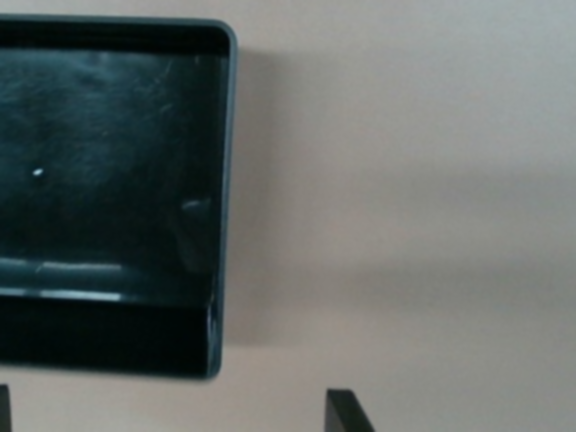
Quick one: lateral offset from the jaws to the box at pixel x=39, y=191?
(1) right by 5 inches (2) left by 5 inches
(2)
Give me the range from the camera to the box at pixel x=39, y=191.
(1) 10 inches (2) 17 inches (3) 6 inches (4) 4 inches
(2)
